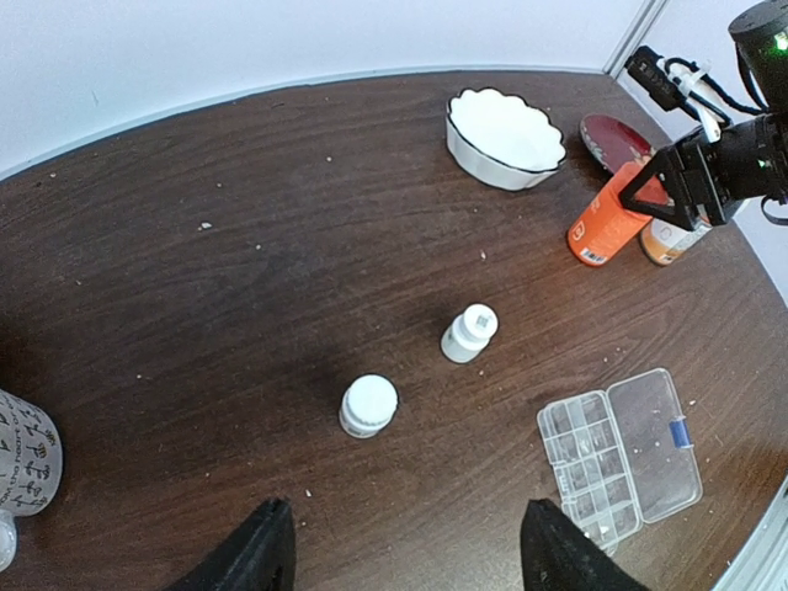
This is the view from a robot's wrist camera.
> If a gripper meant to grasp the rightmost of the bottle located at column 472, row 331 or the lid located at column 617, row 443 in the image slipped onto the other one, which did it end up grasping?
The bottle
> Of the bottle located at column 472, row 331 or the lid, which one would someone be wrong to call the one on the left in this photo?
The lid
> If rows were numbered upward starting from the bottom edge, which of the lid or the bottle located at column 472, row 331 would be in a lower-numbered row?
The lid
